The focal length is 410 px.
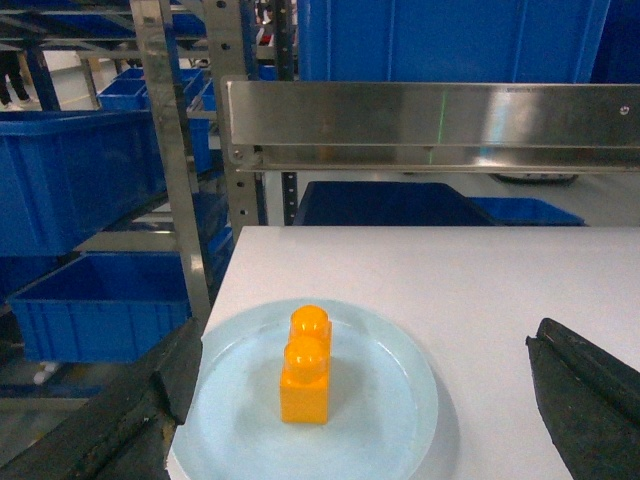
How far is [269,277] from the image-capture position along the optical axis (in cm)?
43.2

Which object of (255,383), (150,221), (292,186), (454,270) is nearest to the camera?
(255,383)

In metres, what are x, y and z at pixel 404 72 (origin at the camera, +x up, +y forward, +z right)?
(0.193, 0.439, 0.084)

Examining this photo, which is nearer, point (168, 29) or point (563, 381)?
point (563, 381)

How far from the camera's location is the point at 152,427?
0.08m

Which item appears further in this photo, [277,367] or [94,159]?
[94,159]

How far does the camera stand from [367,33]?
1.393ft

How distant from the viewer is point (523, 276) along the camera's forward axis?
1.440 feet

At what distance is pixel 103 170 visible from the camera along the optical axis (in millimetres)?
637

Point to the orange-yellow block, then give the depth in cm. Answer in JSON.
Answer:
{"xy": [303, 380], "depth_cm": 25.1}

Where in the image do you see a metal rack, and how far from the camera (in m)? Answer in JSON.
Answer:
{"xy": [169, 150], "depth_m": 0.595}

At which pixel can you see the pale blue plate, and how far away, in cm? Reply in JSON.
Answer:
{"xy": [400, 399], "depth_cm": 28.8}

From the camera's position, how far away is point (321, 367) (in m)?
0.25

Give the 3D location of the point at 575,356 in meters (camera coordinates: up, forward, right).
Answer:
(-0.023, 0.085, 0.053)

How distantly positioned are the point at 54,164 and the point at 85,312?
1.746 feet

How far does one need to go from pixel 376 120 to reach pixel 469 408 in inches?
12.16

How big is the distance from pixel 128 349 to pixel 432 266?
82.2 cm

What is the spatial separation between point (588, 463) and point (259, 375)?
255 millimetres

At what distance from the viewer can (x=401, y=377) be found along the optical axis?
305 millimetres

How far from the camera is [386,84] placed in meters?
0.43
